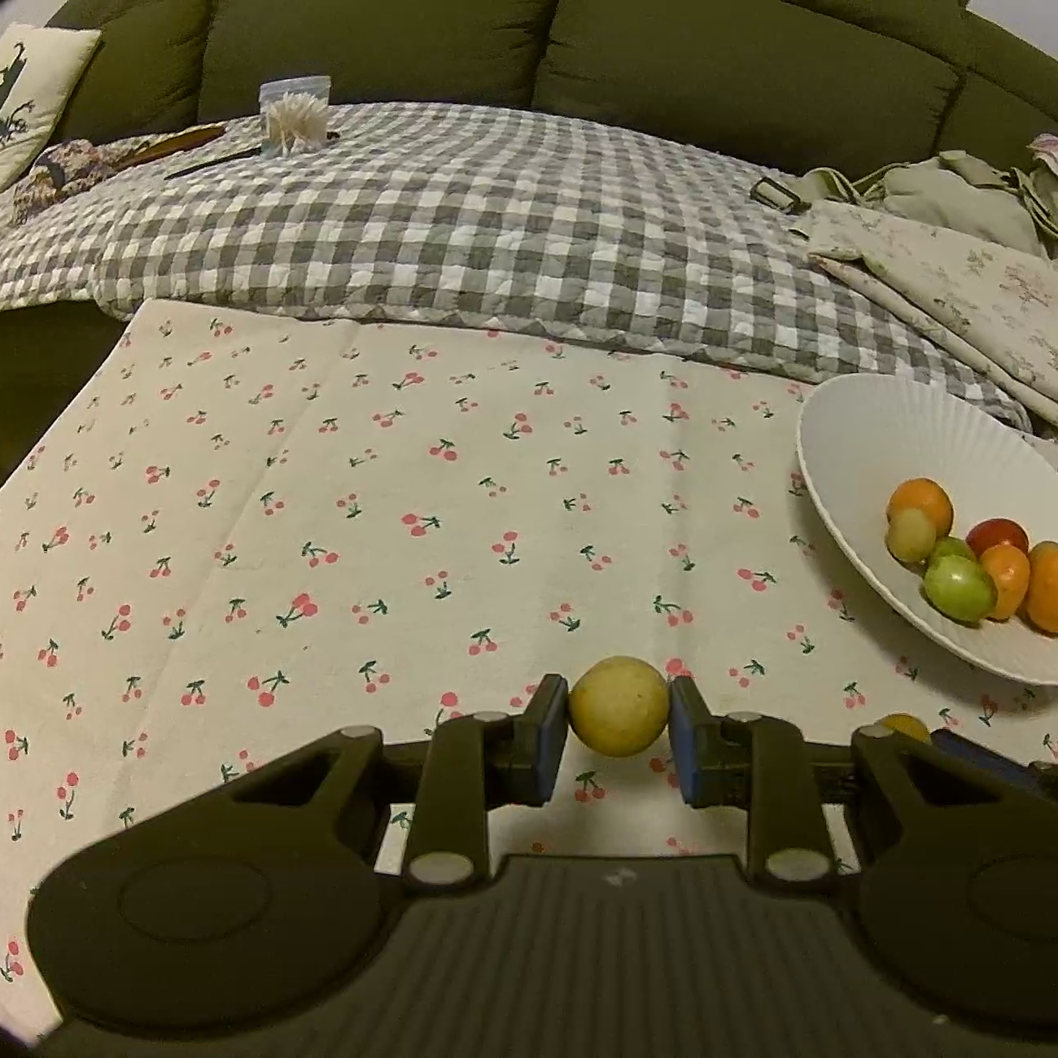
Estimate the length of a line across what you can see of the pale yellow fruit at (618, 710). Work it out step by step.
True size ≈ 2.5 cm
Opposite edges: (618, 656), (618, 758)
Size in pixels = 758 - 656 = 102 px
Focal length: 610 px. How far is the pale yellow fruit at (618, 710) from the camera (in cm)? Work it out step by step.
Depth = focal length · true size / size in pixels = 610 · 2.5 / 102 = 15.0 cm
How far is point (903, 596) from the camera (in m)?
0.24
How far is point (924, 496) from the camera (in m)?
0.28
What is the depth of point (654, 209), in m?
0.40
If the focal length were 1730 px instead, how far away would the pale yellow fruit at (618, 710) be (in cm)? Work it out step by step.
Depth = focal length · true size / size in pixels = 1730 · 2.5 / 102 = 42.4 cm
